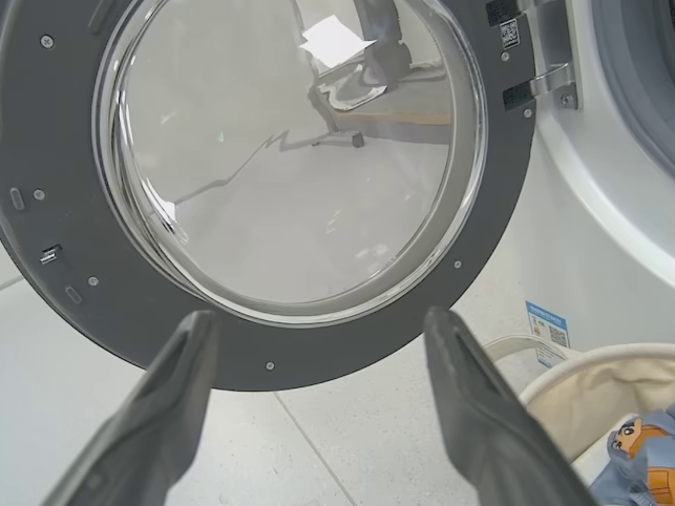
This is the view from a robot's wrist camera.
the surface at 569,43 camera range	47 cm
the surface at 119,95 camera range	37 cm
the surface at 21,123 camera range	35 cm
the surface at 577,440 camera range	50 cm
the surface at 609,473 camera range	47 cm
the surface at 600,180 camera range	52 cm
